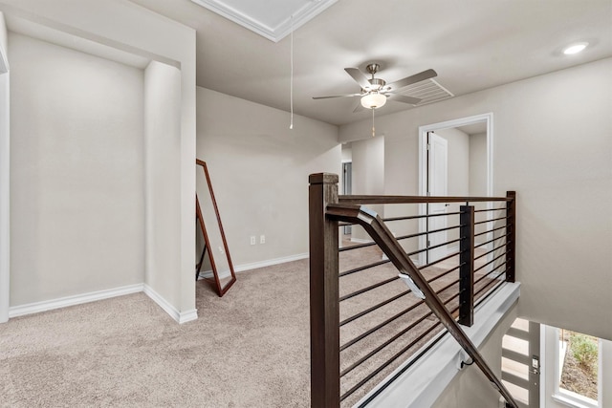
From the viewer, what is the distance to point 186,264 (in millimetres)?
2236

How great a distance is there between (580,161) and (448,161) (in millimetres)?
2345

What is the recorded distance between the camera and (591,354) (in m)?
4.45

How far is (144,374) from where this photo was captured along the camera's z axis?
161 centimetres

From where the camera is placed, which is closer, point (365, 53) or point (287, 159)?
point (365, 53)

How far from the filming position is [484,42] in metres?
2.40

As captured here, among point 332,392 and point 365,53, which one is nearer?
point 332,392

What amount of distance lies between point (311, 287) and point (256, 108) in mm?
3527

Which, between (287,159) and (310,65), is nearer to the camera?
(310,65)

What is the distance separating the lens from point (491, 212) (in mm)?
3678

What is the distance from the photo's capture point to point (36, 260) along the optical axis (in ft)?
7.97

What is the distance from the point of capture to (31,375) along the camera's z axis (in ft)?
5.18

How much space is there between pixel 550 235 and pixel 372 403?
293cm

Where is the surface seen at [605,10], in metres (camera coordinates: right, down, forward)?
(2.13, -1.38, 1.98)

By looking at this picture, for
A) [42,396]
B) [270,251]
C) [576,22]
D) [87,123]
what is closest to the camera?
[42,396]

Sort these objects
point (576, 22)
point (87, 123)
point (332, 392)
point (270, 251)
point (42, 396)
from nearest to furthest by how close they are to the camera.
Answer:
point (332, 392) < point (42, 396) < point (576, 22) < point (87, 123) < point (270, 251)

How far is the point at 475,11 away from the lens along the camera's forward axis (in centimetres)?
200

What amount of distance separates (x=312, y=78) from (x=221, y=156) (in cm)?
148

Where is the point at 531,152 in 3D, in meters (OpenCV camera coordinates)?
(2.50, -0.57, 3.09)

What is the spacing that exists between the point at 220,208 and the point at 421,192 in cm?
282

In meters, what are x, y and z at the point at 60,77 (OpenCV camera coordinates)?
(-2.22, -1.14, 2.52)

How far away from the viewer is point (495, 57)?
8.73 feet

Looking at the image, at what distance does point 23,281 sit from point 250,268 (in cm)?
220
